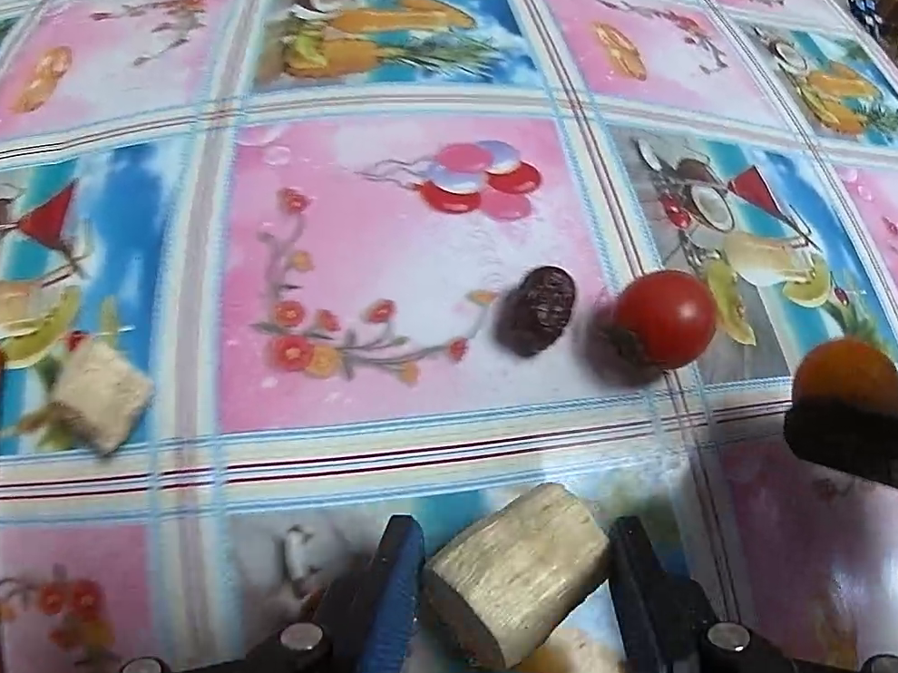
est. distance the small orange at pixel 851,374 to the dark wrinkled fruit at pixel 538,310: 9.1 centimeters
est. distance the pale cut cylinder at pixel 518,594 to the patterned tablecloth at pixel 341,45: 22.9 centimeters
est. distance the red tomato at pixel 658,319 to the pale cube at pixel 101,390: 15.1 centimeters
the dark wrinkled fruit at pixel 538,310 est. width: 2.0 centimeters
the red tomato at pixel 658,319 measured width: 2.9 centimeters
